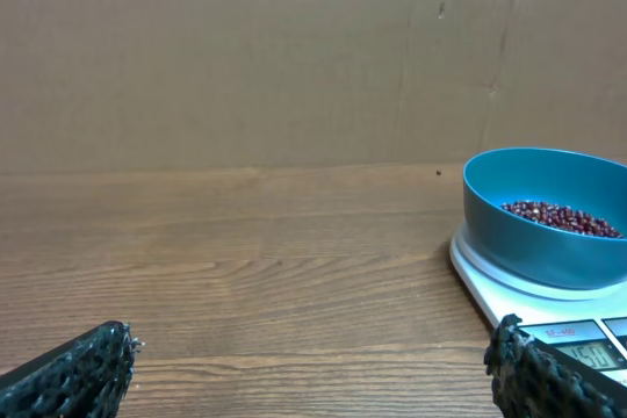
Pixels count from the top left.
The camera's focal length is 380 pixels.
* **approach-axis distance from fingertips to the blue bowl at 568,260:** 16 centimeters
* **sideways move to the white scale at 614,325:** Right by 23 centimeters
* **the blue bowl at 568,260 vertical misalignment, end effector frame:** Down by 8 centimeters
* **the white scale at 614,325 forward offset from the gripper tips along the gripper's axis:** 15 centimeters
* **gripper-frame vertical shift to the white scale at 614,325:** Down by 14 centimeters
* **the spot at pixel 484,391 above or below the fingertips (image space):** Below
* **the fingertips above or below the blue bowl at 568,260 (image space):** Below
